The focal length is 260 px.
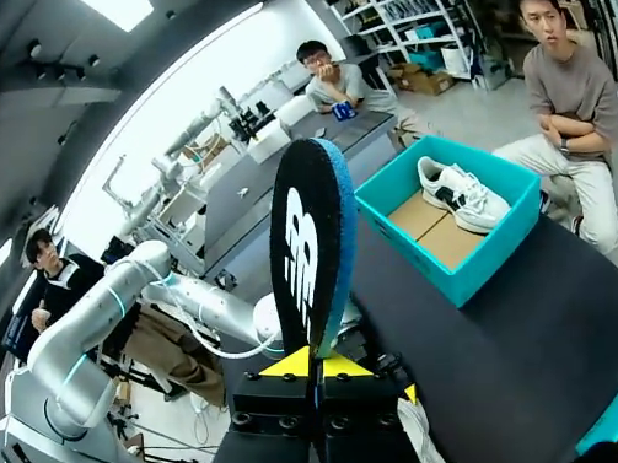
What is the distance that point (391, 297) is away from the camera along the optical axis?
561mm

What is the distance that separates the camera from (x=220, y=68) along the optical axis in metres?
3.540

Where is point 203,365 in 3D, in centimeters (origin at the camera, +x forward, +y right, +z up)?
(150.7, -74.6, -91.1)

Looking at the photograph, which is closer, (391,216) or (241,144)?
(391,216)

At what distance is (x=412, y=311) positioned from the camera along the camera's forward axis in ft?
1.665

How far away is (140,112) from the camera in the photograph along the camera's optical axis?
3416 mm

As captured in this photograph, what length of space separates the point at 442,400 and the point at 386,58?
4.980 meters

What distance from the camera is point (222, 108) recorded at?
1.346 m

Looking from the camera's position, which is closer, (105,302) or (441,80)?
(105,302)

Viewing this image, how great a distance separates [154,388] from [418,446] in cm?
256.7

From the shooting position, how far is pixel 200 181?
392.0cm

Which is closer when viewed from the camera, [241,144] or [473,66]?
[473,66]

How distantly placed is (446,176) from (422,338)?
38.0cm

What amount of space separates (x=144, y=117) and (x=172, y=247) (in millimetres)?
3128

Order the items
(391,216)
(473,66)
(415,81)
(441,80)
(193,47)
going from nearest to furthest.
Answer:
(391,216) → (473,66) → (441,80) → (415,81) → (193,47)

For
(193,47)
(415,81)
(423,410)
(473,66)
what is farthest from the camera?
(193,47)

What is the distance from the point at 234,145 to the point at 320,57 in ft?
9.682

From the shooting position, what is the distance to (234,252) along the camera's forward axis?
126.5 centimetres

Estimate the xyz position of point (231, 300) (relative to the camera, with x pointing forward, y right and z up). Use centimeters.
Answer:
(58.3, -18.7, -16.2)

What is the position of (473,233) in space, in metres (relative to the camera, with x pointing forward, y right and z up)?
(0.523, 0.388, 0.001)

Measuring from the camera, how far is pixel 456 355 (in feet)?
1.269

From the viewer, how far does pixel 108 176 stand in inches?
59.84

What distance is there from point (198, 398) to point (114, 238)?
3.916 meters
